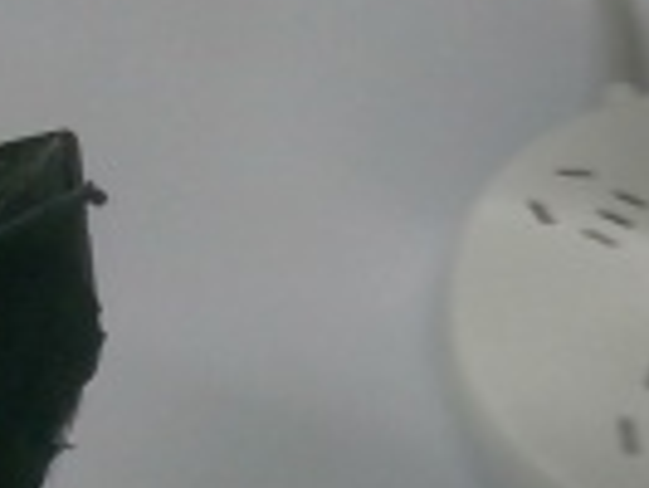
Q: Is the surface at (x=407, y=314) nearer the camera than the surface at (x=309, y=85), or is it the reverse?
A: surface at (x=407, y=314)
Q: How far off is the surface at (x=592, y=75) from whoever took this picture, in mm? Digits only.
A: 297
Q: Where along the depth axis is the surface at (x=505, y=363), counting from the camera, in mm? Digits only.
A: 204
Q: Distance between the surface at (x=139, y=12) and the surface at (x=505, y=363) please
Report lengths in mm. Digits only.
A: 201
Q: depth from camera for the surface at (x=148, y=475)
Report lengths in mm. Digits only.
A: 237
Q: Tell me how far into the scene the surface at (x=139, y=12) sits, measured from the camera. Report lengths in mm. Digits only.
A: 352
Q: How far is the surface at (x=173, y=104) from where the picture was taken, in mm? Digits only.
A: 318
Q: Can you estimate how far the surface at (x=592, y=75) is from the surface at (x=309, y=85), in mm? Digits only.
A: 83
